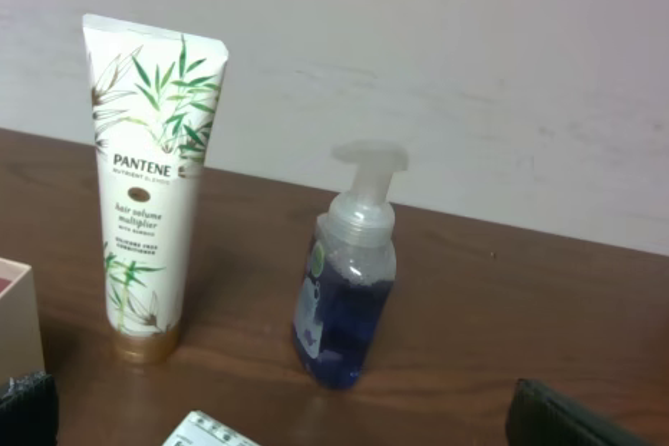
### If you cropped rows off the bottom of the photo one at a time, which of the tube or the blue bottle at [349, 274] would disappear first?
the blue bottle

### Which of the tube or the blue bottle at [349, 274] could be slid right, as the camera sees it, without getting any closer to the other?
the blue bottle

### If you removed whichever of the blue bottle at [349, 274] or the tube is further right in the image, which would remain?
the tube

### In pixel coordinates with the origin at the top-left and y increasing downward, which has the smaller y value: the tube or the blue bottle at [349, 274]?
the tube

